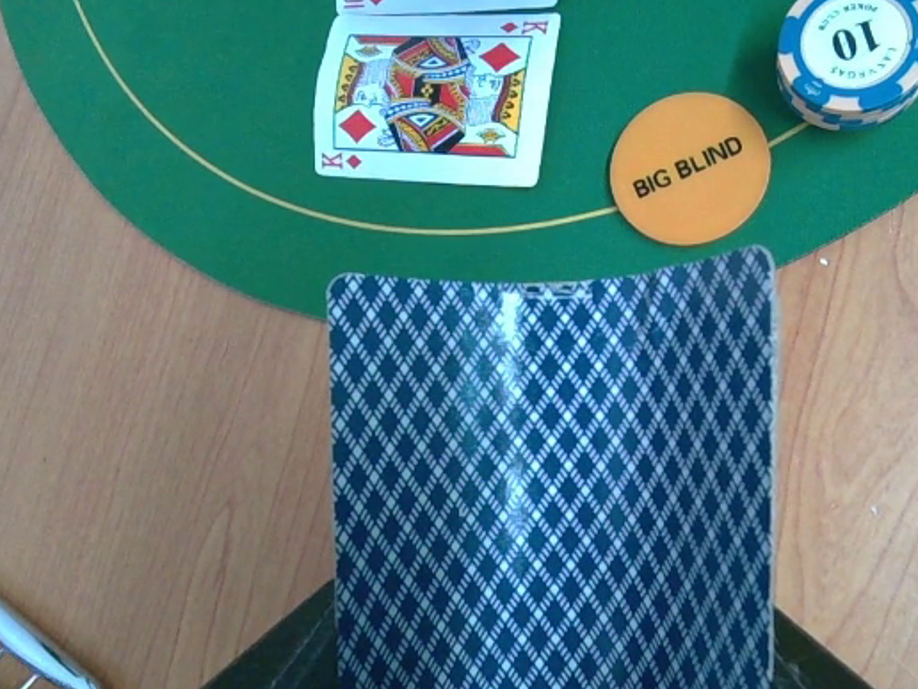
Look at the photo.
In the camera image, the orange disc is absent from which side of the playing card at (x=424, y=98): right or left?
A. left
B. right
A.
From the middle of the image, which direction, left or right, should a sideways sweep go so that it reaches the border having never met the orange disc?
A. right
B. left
B.
